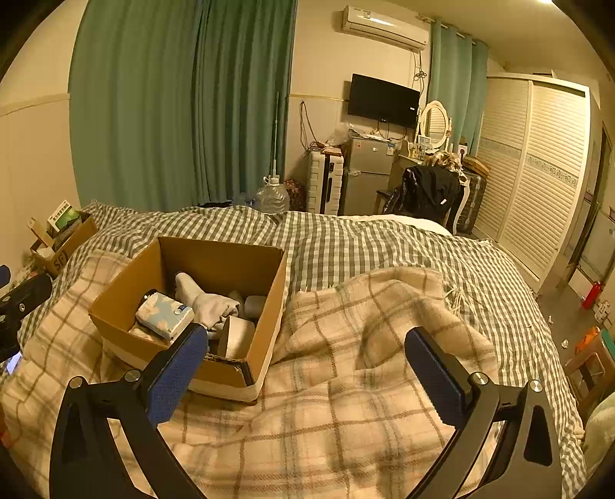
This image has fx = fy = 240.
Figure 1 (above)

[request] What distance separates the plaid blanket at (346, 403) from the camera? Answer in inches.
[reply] 8.2 inches
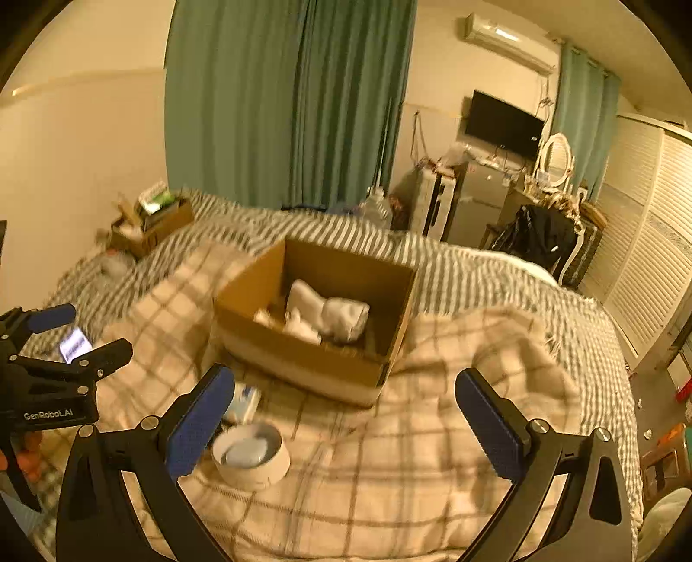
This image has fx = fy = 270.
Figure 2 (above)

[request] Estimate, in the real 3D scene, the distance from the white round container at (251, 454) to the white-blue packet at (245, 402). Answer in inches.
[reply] 2.9 inches
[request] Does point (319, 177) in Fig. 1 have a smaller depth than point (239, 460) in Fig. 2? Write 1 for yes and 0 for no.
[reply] 0
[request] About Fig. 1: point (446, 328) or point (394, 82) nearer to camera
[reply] point (446, 328)
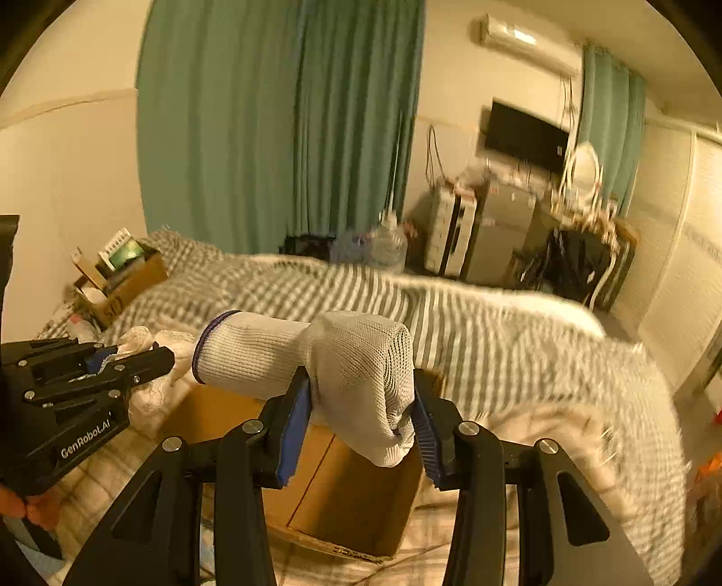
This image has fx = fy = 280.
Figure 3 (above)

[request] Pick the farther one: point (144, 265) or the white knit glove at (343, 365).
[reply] point (144, 265)
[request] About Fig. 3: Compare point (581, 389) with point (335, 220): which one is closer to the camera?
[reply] point (581, 389)
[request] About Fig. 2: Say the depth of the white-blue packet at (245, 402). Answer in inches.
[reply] 10.9 inches
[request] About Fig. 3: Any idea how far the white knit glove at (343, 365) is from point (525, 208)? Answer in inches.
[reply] 80.7 inches
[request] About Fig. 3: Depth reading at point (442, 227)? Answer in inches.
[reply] 69.8 inches
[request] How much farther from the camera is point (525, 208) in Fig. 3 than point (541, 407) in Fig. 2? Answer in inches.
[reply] 54.8 inches
